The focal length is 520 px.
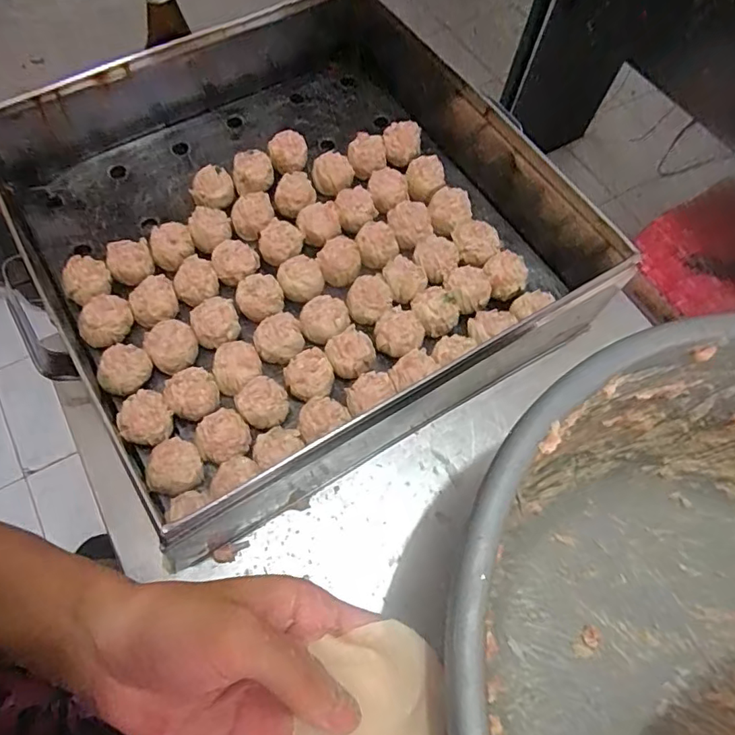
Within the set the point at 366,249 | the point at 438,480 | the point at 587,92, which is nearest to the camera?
the point at 438,480

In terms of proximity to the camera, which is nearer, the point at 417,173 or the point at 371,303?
the point at 371,303

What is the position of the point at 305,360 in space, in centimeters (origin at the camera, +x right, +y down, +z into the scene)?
(-5.1, -0.5, 41.4)

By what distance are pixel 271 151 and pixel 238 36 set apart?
11.0cm

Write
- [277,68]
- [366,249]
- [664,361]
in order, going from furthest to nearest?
[277,68] → [366,249] → [664,361]

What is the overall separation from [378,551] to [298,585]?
156 millimetres

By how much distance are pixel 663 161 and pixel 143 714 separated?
176.0cm

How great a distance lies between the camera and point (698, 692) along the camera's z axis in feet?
1.217

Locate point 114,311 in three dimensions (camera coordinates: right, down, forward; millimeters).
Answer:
(-208, -46, 412)

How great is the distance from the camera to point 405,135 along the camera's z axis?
51.1 cm

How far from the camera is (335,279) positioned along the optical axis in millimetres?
463

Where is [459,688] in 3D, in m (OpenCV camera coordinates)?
(0.037, 0.131, 0.215)

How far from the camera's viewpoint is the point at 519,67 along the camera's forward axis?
143.0 centimetres

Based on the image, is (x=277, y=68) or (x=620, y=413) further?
(x=277, y=68)

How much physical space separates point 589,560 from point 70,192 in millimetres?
556

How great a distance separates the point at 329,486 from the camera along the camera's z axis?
407mm

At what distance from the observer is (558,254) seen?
522 mm

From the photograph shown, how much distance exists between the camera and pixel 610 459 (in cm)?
41.3

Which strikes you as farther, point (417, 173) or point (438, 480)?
point (417, 173)

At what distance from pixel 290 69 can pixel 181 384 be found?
0.362m

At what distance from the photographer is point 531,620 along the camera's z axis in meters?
0.381

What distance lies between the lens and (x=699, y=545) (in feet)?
1.355

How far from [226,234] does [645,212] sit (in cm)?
153.2
